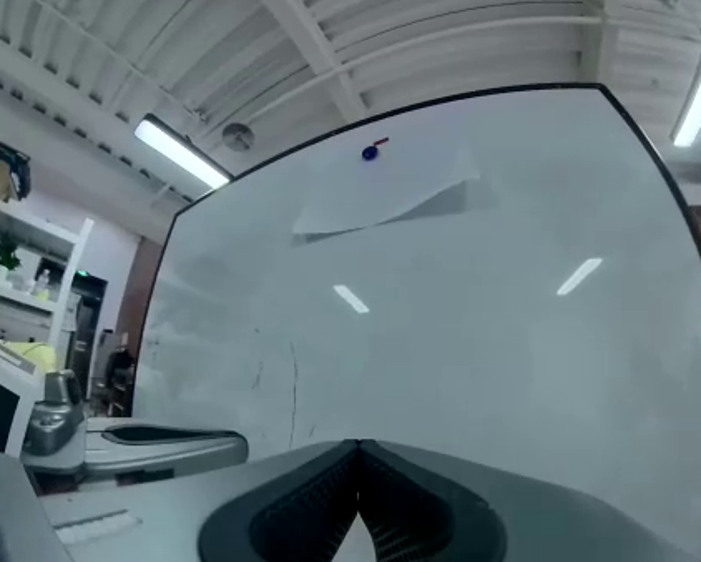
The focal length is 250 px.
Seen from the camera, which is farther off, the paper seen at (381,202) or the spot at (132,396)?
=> the spot at (132,396)
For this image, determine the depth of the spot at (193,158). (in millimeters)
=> ~1438mm
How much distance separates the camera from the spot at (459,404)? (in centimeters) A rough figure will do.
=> ~23cm
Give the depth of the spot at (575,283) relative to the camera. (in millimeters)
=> ~225mm
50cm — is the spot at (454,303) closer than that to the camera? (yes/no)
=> yes
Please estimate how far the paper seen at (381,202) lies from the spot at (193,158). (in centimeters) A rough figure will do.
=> ~165cm
